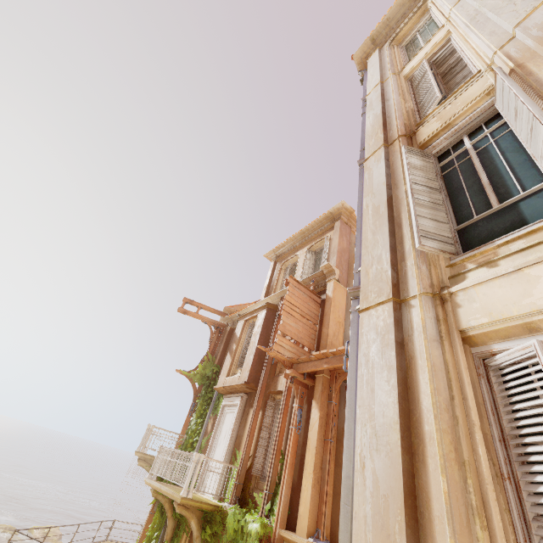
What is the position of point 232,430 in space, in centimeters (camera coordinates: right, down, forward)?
(-157, 633, 1080)

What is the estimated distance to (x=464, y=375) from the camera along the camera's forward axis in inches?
94.4

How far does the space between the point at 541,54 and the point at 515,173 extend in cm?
152

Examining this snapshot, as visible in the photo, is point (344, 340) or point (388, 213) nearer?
point (388, 213)

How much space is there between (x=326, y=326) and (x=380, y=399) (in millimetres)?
7207

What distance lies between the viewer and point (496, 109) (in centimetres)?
414

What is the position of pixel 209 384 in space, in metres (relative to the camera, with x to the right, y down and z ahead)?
(-3.29, 6.06, 14.52)

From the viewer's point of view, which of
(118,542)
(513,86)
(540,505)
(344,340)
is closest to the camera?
(540,505)

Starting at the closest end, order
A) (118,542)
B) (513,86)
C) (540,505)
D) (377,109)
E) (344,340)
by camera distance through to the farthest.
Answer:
(540,505) → (513,86) → (377,109) → (344,340) → (118,542)

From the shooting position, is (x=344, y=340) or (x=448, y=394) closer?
(x=448, y=394)

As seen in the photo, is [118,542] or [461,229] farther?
[118,542]

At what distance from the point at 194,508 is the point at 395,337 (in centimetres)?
957

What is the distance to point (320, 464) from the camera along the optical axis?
7289 mm

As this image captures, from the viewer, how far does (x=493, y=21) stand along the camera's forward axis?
186 inches

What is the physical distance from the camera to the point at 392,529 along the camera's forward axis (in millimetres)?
2053

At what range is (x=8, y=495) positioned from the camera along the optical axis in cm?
5806

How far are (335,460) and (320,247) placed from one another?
9.35 metres

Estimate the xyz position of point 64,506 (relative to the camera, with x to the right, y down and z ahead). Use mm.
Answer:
(-48017, 54301, 62844)

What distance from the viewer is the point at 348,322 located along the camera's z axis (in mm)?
10758

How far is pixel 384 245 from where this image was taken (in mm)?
3869

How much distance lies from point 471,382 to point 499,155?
3.17 meters

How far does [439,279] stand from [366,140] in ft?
15.3

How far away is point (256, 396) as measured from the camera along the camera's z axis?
1066 centimetres
